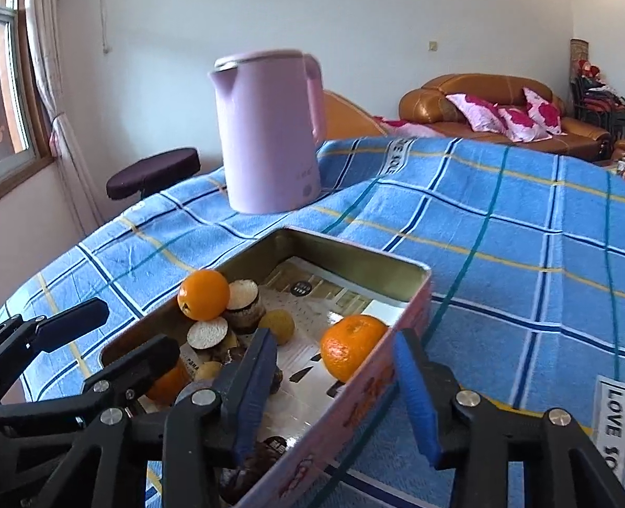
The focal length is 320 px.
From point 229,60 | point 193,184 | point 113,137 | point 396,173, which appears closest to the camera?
point 229,60

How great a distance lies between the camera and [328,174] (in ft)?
1.62

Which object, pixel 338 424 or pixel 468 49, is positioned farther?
pixel 468 49

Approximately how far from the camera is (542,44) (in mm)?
2309

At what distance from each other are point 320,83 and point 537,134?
7.636 feet

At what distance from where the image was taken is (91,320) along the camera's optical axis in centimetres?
16.3

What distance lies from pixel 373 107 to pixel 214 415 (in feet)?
8.43

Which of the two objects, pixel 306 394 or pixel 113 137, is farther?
pixel 113 137

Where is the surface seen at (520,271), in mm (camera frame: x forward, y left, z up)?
(250, -191, -17)

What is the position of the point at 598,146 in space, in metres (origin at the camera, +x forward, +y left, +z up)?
(1.941, -2.603, 1.001)

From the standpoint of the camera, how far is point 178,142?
1992 mm

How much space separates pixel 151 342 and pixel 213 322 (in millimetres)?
88

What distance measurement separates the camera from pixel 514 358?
18.0cm

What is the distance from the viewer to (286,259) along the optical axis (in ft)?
1.01

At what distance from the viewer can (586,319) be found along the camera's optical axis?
184 millimetres

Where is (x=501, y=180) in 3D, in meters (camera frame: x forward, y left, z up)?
(0.351, -0.239, 0.095)

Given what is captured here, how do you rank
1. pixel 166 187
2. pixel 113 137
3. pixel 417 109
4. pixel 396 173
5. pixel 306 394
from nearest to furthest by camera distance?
pixel 306 394 → pixel 396 173 → pixel 166 187 → pixel 113 137 → pixel 417 109

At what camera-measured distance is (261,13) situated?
1.73 metres

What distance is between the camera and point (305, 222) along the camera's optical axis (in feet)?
1.23

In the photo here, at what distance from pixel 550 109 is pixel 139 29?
3.42 m

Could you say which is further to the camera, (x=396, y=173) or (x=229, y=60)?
(x=396, y=173)

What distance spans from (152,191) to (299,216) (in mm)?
1538

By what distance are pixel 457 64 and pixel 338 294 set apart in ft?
9.56
